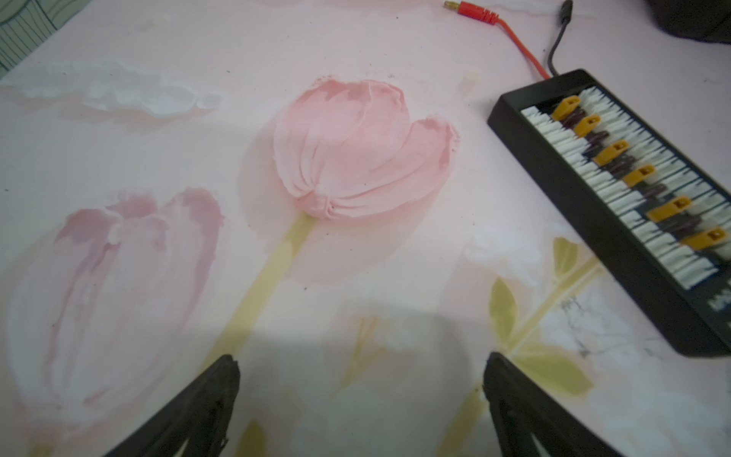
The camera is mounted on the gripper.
From the camera, how far is the surface at column 406, row 139, in inches? Number only.
6
The surface at column 87, row 182: less than 10 inches from camera? True or false?
true
In three-dimensional space, how far apart are the surface at column 395, row 282 and the surface at column 453, row 218, in inches? Number only.
2
Please tell me the depth of the surface at column 265, row 411 as seen from the camera. Report lengths in inches. Number only.
4
Estimate the camera's range to the surface at column 235, row 206. Report lengths in inches. Number only.
5
Depth check: is the surface at column 299, row 125 in front of the surface at column 395, row 282 from the camera's point of view? True or false?
false
Not the pixel distance, the real one: how far is the surface at column 299, row 125 from the surface at column 87, row 182, in inches? Number only.
5
Under 13 inches from the camera, the surface at column 453, row 218? True or false?
true
